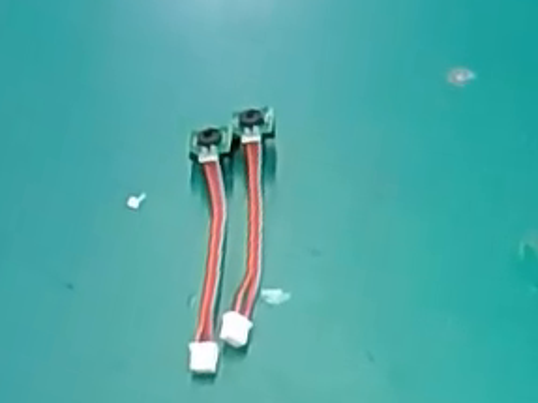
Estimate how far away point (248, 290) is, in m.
0.33
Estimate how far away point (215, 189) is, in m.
0.32
